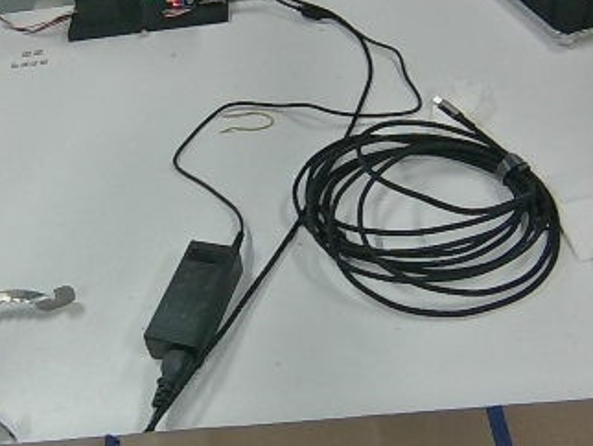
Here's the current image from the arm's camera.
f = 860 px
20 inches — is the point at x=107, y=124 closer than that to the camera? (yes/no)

no

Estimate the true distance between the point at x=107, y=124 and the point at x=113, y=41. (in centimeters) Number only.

16.2

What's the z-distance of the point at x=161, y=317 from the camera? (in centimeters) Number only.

66.3

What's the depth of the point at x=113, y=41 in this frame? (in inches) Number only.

39.8

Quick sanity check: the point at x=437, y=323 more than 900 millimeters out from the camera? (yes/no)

no

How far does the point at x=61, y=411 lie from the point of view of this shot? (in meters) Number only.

0.643

